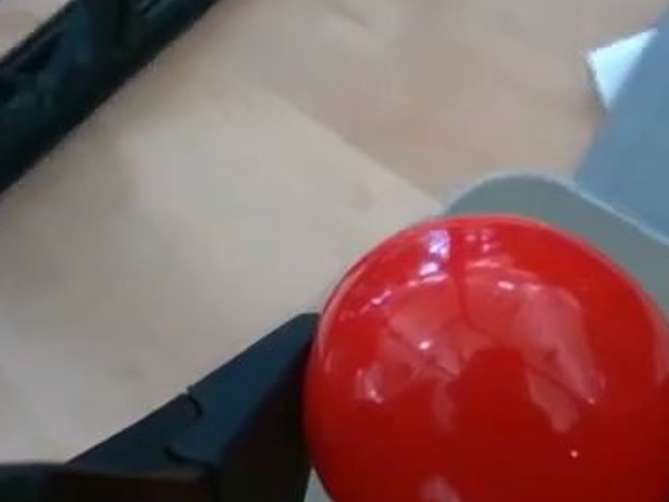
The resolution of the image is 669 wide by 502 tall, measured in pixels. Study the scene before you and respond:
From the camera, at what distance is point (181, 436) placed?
68 millimetres

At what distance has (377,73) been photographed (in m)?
0.315

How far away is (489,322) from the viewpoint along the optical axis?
71mm

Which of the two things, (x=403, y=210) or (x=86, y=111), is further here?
(x=86, y=111)

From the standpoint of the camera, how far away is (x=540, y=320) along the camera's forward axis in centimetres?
7.0

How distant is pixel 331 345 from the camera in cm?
8.2

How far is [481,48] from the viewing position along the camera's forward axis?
0.296 metres

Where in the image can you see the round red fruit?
(485,392)

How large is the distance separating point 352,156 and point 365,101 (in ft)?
0.110

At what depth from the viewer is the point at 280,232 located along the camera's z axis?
11.41 inches

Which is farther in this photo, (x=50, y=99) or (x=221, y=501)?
(x=50, y=99)

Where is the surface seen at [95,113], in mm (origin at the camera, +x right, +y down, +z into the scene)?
(-136, -80, 382)

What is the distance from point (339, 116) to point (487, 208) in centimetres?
15.7

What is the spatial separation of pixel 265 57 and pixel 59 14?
0.144 m

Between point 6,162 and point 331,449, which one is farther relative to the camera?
point 6,162

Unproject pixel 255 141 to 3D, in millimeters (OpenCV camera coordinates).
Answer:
(-39, -56, 324)

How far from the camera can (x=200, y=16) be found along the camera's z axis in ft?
1.281

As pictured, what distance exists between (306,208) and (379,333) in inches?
8.57
